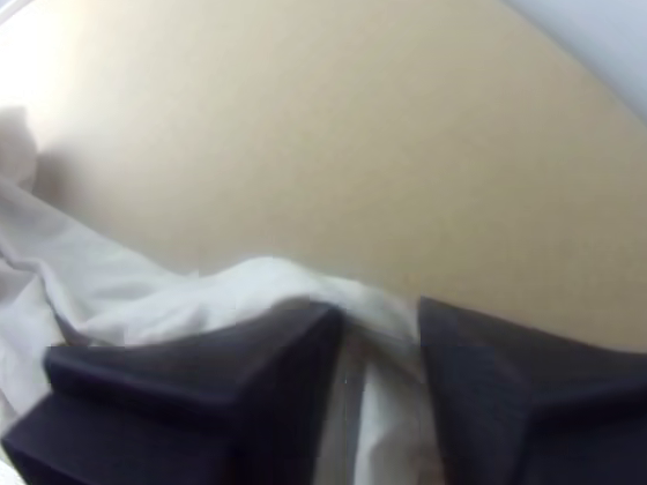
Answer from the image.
What's the depth to the point at [349, 79]?
27.0 centimeters

State how much farther from the camera the point at [329, 24] is than the point at [87, 193].
4.1 centimeters

Find the real distance, not the image one, between the point at [349, 79] and the point at [329, 24].
6.7 centimeters

